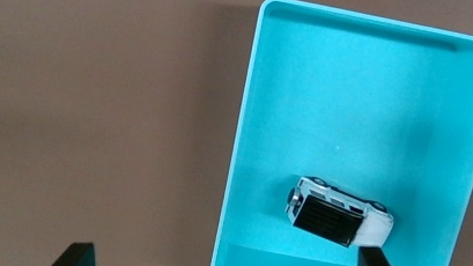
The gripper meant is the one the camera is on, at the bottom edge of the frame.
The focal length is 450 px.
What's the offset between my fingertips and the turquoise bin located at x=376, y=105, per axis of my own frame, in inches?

5.9 inches right, 0.2 inches up and 14.0 inches forward, gripper frame.

